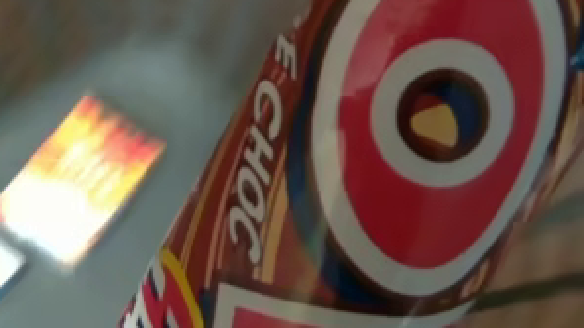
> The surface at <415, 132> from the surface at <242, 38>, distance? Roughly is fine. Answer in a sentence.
distance from the surface at <415, 132> to the surface at <242, 38> is roughly 29 centimetres
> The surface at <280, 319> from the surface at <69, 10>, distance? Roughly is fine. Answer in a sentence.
distance from the surface at <280, 319> to the surface at <69, 10> is roughly 28 centimetres
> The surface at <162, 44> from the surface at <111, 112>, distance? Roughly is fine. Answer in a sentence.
distance from the surface at <162, 44> to the surface at <111, 112> is roughly 5 centimetres
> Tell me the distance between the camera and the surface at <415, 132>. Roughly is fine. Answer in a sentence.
In this image, the depth of the surface at <415, 132> is roughly 6 centimetres.
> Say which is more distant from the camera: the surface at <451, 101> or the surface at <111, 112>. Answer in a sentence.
Of the surface at <451, 101> and the surface at <111, 112>, the one with the larger depth is the surface at <111, 112>.
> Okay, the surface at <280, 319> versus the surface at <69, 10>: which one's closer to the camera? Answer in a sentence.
Of the surface at <280, 319> and the surface at <69, 10>, nearest the camera position is the surface at <280, 319>.
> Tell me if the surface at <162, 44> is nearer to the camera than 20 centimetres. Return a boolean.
false
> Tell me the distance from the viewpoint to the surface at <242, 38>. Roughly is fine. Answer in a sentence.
The z-distance from the camera to the surface at <242, 38> is 35 centimetres.
